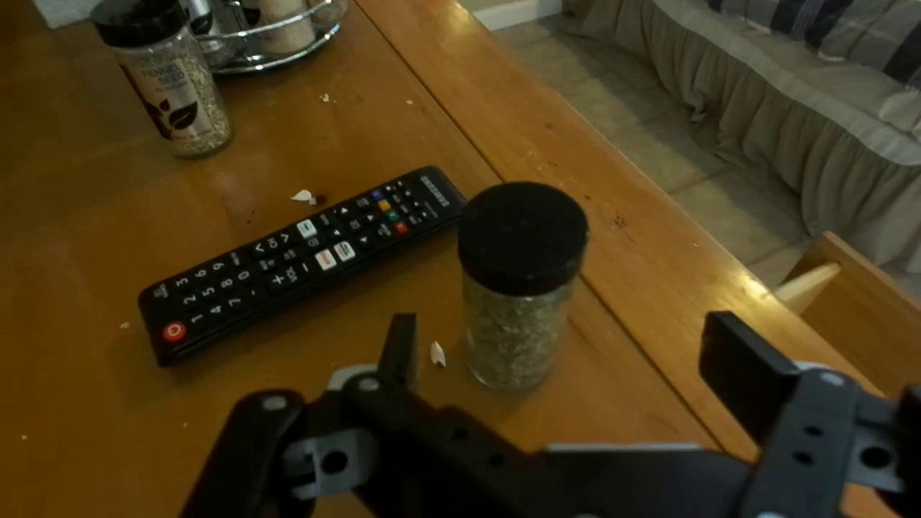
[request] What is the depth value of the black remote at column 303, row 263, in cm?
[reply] Roughly 25.3 cm from the viewpoint.
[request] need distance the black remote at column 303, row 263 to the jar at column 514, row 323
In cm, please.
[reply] They're about 11.8 cm apart.
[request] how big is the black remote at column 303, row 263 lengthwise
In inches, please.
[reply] around 6.4 in
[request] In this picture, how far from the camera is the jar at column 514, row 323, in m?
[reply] Roughly 0.187 m.
